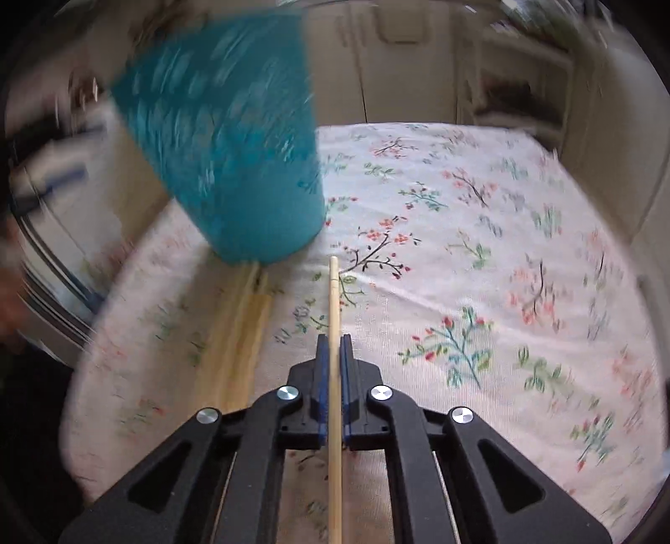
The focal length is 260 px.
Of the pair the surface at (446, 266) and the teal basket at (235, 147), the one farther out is the surface at (446, 266).
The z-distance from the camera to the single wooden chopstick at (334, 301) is 14.9 centimeters.
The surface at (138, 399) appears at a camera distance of 12.8 centimeters.
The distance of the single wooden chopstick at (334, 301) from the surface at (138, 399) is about 15.9 centimeters.
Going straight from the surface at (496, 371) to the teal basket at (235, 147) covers 17.5 centimeters.
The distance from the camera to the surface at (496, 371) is 10.9 centimeters.
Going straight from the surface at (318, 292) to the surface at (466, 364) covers 9.9 centimeters.
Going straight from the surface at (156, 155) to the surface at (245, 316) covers 11.4 centimeters.
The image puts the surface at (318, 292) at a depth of 16.3 centimeters.
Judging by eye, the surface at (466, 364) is 11.6 centimeters from the camera.
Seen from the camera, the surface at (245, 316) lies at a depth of 16.0 centimeters.
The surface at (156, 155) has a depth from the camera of 10.1 centimeters.
